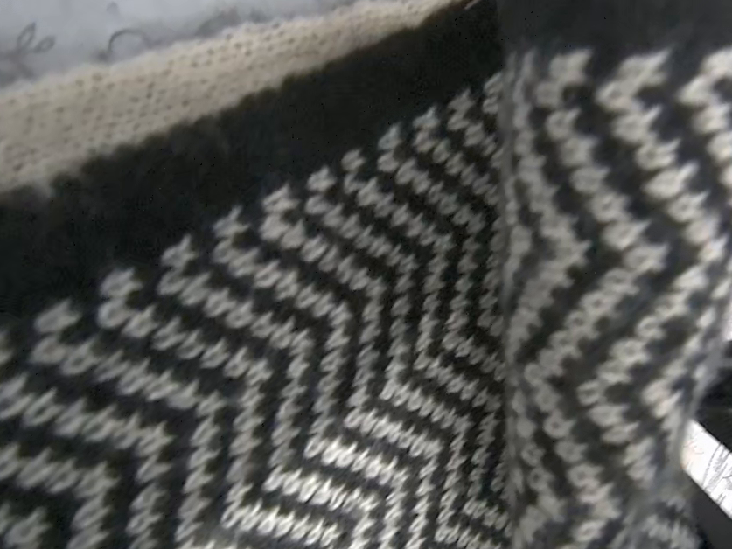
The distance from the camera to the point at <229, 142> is 10.8 centimetres.
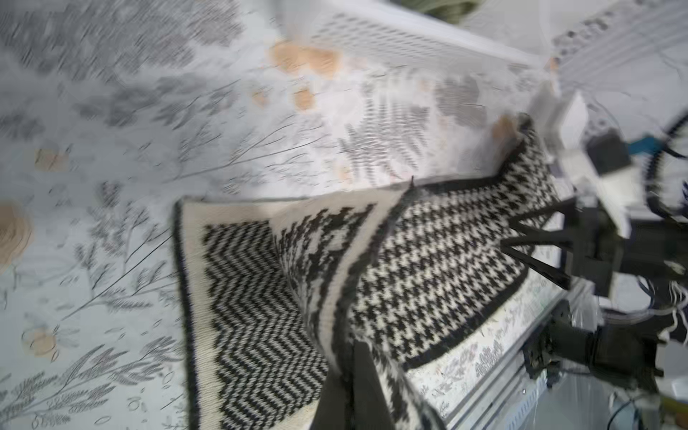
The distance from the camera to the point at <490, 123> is 40.9 centimetres.
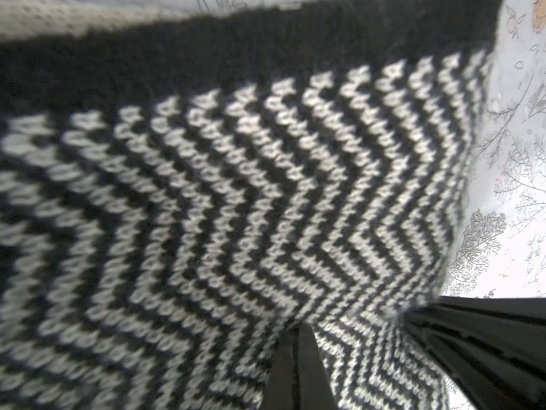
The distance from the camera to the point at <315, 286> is 8.9 centimetres.
